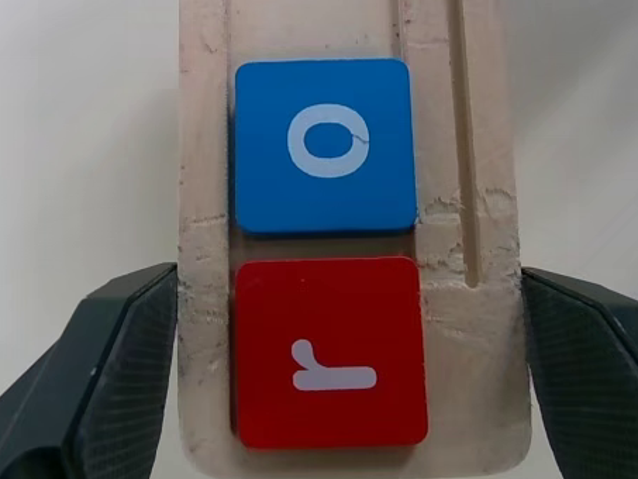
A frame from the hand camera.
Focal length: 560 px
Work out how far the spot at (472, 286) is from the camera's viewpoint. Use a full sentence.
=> From the lens, the spot at (472, 286) is about 0.100 m away.
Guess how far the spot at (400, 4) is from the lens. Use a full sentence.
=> The camera sees the spot at (400, 4) at a depth of 0.110 m.
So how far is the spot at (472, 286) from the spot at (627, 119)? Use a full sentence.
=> The segment joining the spot at (472, 286) and the spot at (627, 119) has a length of 0.095 m.
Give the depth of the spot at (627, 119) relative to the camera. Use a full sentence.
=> The range from the camera to the spot at (627, 119) is 0.158 m.
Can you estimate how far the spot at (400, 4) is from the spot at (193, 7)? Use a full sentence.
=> The Euclidean distance from the spot at (193, 7) to the spot at (400, 4) measures 0.041 m.
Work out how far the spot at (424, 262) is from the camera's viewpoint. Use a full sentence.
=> From the viewpoint of this photo, the spot at (424, 262) is 0.100 m away.
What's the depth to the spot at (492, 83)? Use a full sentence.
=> Along the camera's viewing axis, the spot at (492, 83) is 0.107 m out.
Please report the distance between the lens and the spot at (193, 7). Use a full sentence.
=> Seen from the camera, the spot at (193, 7) lies at a depth of 0.111 m.
